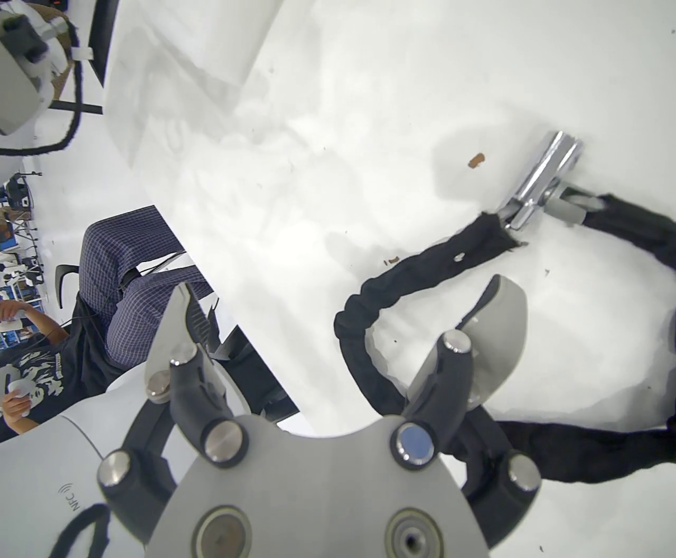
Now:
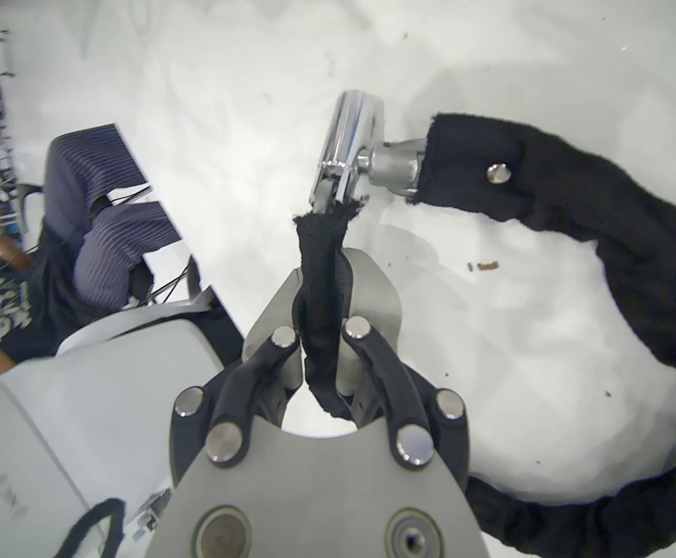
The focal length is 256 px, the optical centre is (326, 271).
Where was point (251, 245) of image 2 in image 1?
[259, 281]
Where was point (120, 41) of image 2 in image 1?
[160, 156]
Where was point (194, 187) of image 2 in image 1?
[217, 246]
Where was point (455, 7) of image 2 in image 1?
[347, 132]
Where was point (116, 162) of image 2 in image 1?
[143, 239]
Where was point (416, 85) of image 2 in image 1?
[337, 172]
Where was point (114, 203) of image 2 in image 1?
[142, 273]
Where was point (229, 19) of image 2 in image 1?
[234, 145]
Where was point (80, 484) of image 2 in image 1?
hidden
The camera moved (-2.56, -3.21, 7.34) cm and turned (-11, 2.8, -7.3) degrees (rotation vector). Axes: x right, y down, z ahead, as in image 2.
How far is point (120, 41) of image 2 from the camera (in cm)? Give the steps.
In image 1: (160, 156)
Lens distortion: too large to triangulate
Depth by eye ~ 18.9 cm
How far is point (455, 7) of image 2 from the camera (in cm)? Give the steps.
In image 1: (347, 132)
Lens distortion: too large to triangulate
Depth by eye ~ 8.1 cm
